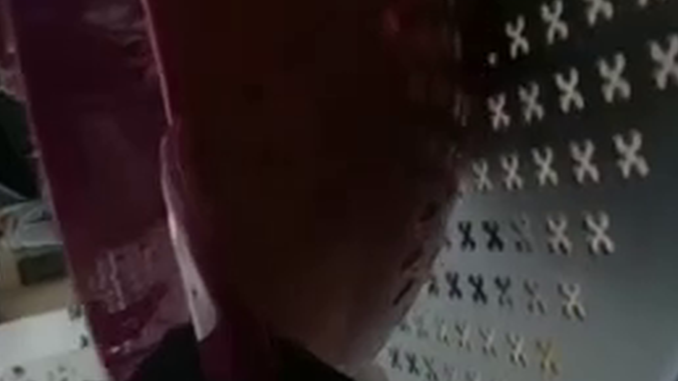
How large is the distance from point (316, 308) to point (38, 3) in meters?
0.139

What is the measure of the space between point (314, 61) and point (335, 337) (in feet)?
0.120

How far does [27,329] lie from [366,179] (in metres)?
5.025

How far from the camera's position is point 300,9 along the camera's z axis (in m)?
0.105

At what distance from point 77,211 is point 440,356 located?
9.5 centimetres

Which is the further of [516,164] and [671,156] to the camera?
[516,164]

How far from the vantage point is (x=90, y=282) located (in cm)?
19.6

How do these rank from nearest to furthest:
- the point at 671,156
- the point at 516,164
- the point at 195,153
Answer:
1. the point at 195,153
2. the point at 671,156
3. the point at 516,164

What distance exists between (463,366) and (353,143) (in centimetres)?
9.6

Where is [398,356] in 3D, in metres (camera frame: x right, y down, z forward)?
(0.014, 0.044, 0.230)

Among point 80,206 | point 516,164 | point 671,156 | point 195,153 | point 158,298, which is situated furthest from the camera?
point 80,206

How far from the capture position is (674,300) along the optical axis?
126mm

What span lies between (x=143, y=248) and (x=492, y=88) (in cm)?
8.9

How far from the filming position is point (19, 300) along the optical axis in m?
4.761

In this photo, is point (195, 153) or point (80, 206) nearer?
point (195, 153)

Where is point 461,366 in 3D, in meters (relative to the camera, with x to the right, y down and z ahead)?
(0.025, 0.039, 0.195)

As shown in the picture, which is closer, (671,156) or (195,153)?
(195,153)

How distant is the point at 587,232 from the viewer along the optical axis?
142 millimetres

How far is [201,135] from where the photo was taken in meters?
0.094

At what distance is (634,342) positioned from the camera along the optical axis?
0.446 feet

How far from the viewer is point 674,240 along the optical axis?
123 millimetres

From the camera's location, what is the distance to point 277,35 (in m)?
0.102

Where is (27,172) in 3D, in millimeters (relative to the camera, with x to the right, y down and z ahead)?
(-189, -12, 493)
